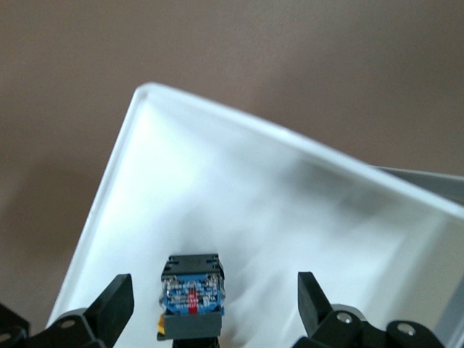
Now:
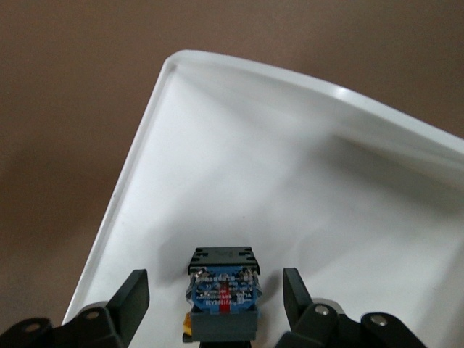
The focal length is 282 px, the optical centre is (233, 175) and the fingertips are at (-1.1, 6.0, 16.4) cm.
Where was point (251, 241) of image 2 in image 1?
[218, 248]
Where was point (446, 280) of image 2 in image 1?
[387, 274]
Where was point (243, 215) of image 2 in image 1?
[213, 227]
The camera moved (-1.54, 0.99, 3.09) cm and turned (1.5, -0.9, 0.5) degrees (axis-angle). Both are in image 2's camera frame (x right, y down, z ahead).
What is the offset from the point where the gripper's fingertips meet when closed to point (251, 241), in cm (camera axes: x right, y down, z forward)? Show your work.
In image 1: (218, 248)
Lens distortion: small
Corrected for the turn = (218, 248) rotated by (-1.5, 0.9, -0.5) degrees = (223, 256)
Disparity in x = 223 − 251 = -28 px
Pixels from centre = 223 − 233 = -10 px
Depth = (focal length × move right − pixels from centre × move ahead) ÷ disparity = (282 × (-1.54) − (-10) × 3.09) ÷ (-28) = (-434.28 − (-30.9)) ÷ (-28) = -403.38 ÷ (-28) = 14.4 cm
Right of the camera = (x − centre x) × depth ÷ focal length = (251 − 233) × 14.4 ÷ 282 = 0.9 cm
Down from the camera = (y − centre y) × depth ÷ focal length = (241 − 175) × 14.4 ÷ 282 = 3.4 cm
Offset = (right, down, depth) − fingertips = (0.9, 3.4, 14.4) − (-1.1, 6.0, 16.4) = (2.0, -2.6, -2.0) cm
Would the fingertips close on that exact spot? no
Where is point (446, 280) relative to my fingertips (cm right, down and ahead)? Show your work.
In image 1: (387, 274)
Lens distortion: small
Corrected for the turn = (387, 274) rotated by (-1.5, 0.9, -0.5) degrees = (395, 282)
Disparity in x = 395 − 446 = -51 px
Pixels from centre = 395 − 233 = 162 px
Depth = (focal length × move right − pixels from centre × move ahead) ÷ disparity = (282 × (-1.54) − 162 × 3.09) ÷ (-51) = (-434.28 − 500.58) ÷ (-51) = -934.86 ÷ (-51) = 18.3 cm
Right of the camera ≈ 14.0 cm
Down from the camera ≈ 6.9 cm
Offset = (right, down, depth) − fingertips = (14.0, 6.9, 18.3) − (-1.1, 6.0, 16.4) = (15.1, 0.9, 1.9) cm
Would the fingertips close on that exact spot? no
